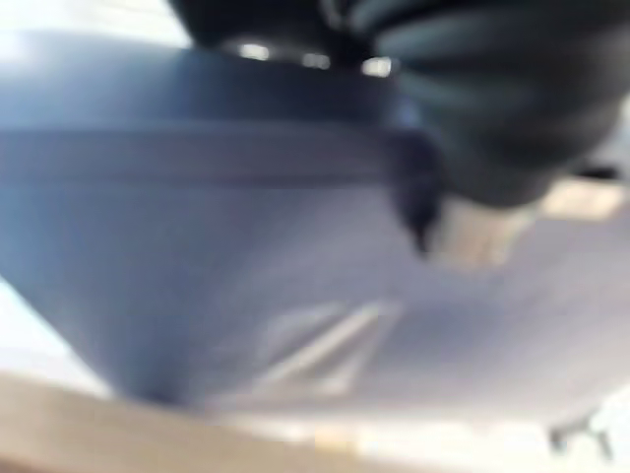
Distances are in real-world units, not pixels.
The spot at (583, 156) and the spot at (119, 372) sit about 17 centimetres from each other.
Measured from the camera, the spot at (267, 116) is 7 centimetres away.
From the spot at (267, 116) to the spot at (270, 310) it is 6 centimetres.
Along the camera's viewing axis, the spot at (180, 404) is 14 centimetres out.
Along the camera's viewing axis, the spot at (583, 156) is 6 centimetres out.
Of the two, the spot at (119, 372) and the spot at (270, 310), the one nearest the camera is the spot at (270, 310).
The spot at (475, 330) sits 15 centimetres from the camera.
